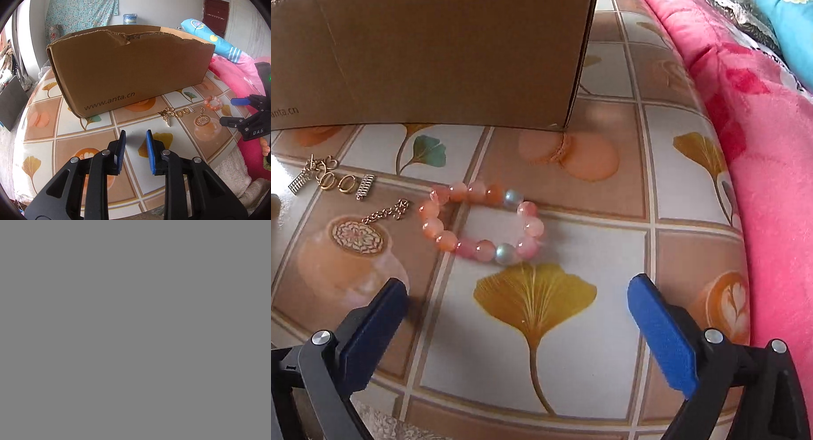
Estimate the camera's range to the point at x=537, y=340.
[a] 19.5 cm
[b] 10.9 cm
b

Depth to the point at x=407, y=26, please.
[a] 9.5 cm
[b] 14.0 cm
a

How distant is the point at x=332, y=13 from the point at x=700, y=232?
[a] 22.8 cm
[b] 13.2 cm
a

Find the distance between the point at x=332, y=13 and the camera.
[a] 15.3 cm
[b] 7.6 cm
b

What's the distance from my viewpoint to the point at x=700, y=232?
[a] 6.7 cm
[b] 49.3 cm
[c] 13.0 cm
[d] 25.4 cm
c

